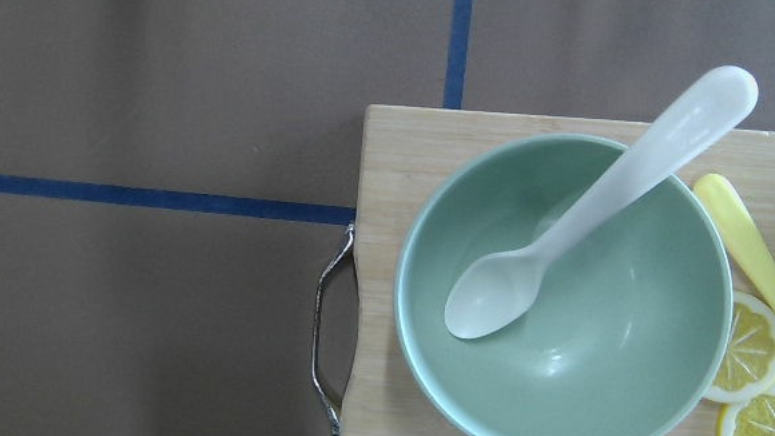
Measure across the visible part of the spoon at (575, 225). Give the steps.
Physical span ≈ 16.0 cm
Edges: (448, 329), (754, 79)
Span in pixels = √((754 - 448)² + (329 - 79)²) = 395 px
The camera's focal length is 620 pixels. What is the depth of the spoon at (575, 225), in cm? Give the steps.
Distance from the camera = focal length × physical span / span in pixels = 620 × 16.0 / 395 = 25.1 cm
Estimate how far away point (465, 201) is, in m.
0.273
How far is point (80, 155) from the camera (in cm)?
34.3
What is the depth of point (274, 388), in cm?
34.2
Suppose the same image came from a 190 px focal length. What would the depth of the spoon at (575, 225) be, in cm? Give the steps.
Distance from the camera = focal length × physical span / span in pixels = 190 × 16.0 / 395 = 7.7 cm
